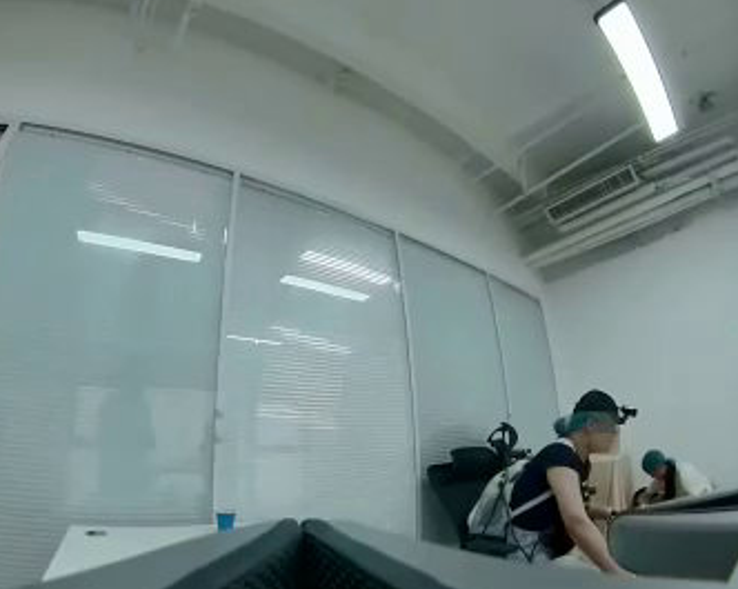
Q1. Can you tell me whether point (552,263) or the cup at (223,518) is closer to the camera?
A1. the cup at (223,518)

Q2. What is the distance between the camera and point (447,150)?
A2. 327 centimetres

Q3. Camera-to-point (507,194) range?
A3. 381 centimetres

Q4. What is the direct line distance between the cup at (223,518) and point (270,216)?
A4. 139 centimetres

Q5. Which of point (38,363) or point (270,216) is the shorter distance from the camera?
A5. point (38,363)

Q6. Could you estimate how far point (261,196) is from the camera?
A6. 168 centimetres

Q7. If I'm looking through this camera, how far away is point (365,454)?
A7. 152 centimetres

